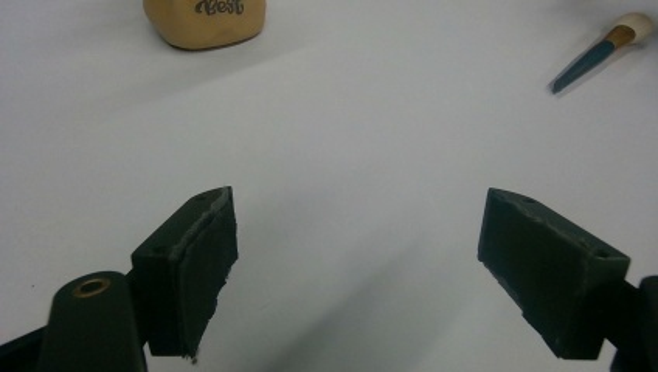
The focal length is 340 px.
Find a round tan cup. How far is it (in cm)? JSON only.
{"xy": [207, 24], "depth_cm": 22.6}
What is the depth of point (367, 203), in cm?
18.4
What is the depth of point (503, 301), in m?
0.161
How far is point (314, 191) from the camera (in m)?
0.184
